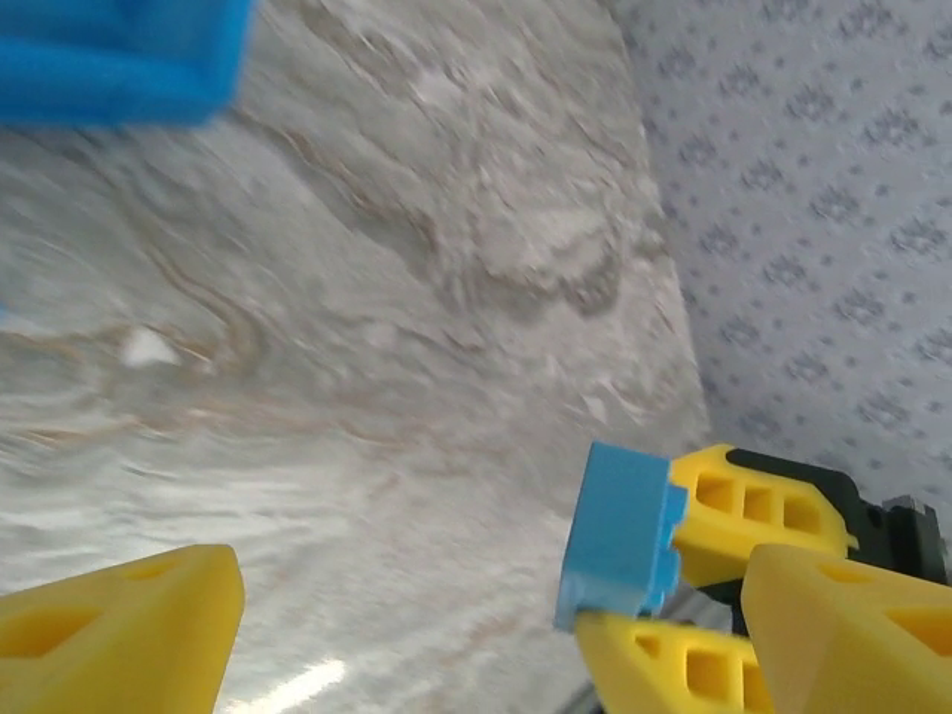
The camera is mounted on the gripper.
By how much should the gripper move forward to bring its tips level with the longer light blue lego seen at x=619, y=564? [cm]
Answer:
2.5 cm.
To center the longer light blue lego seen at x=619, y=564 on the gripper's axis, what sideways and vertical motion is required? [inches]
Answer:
Right by 1.1 in, then down by 0.9 in.
